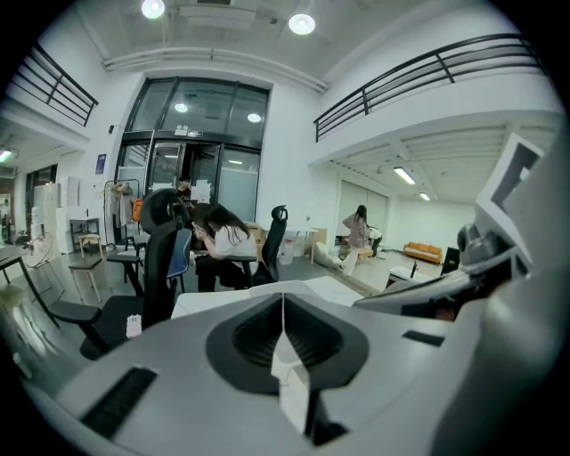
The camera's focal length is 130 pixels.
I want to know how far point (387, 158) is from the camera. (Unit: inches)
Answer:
That's 91.4 in.
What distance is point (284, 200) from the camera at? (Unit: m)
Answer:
3.024 m or so.
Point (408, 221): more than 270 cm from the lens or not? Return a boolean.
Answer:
True
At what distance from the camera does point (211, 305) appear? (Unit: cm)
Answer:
It's roughly 38.1 cm from the lens.
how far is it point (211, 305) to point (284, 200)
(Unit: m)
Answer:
Around 2.803 m.
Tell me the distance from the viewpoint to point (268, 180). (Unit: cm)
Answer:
Maybe 283.6 cm.
